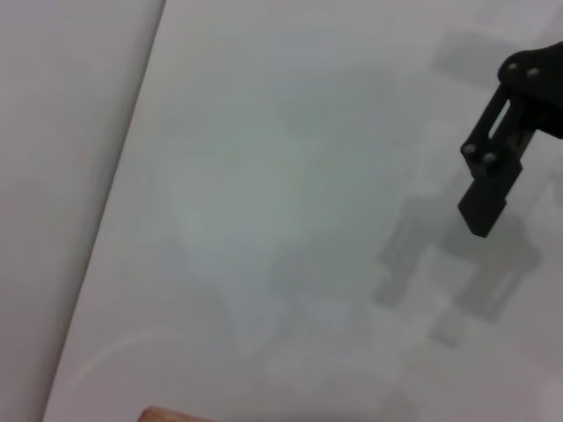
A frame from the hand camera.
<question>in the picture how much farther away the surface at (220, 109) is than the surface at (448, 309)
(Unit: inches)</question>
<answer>about 4.9 in</answer>
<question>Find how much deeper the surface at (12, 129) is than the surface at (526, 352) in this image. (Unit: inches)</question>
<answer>about 2.5 in</answer>
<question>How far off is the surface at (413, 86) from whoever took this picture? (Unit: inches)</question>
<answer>about 16.0 in</answer>
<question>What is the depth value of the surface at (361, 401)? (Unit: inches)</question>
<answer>about 12.8 in</answer>
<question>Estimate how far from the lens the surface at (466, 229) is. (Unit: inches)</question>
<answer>about 13.7 in</answer>
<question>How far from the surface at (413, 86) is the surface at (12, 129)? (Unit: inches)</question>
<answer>about 11.4 in</answer>
